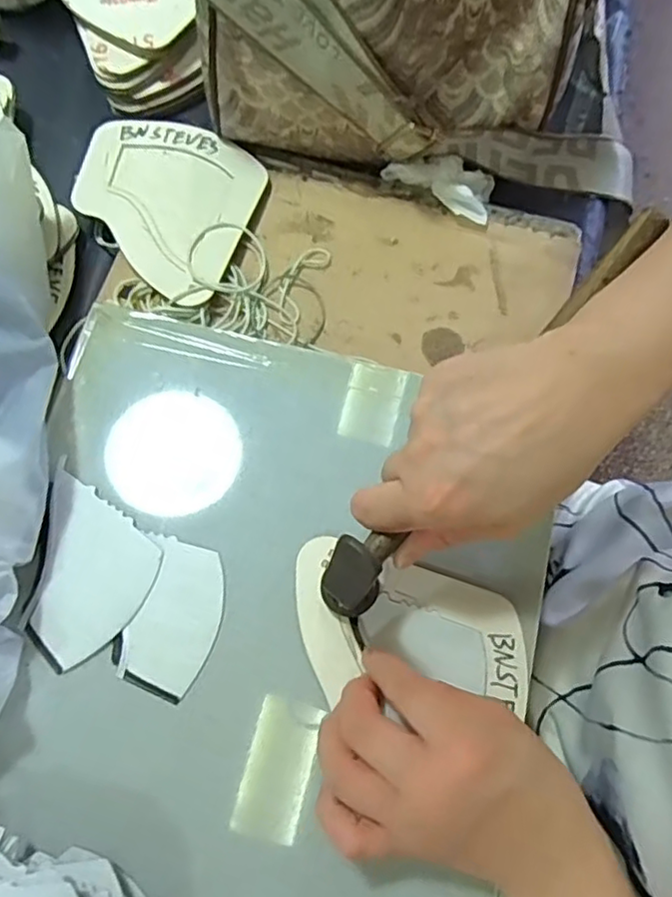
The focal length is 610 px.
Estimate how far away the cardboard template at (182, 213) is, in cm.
39.2
